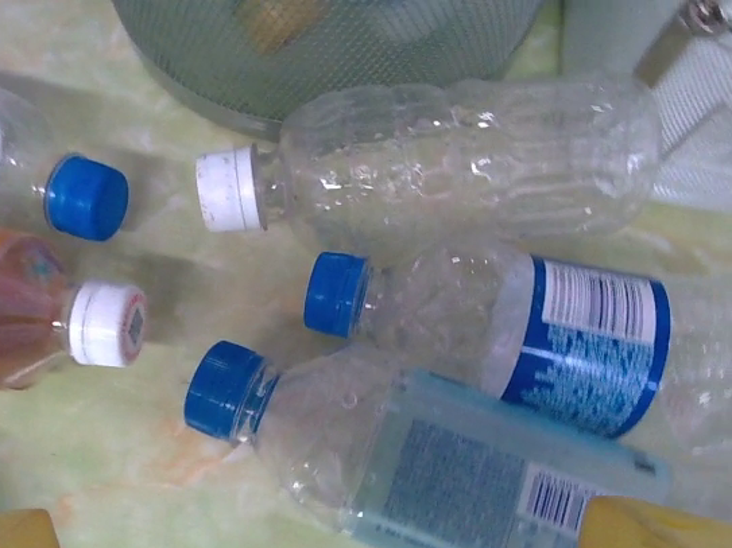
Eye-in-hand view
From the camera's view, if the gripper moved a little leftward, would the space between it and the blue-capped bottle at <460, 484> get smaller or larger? larger
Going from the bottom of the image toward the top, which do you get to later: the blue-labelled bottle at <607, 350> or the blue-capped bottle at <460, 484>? the blue-labelled bottle
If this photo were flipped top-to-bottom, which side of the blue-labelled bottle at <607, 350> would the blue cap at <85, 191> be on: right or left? left
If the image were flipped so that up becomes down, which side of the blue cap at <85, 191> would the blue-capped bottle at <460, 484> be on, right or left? right
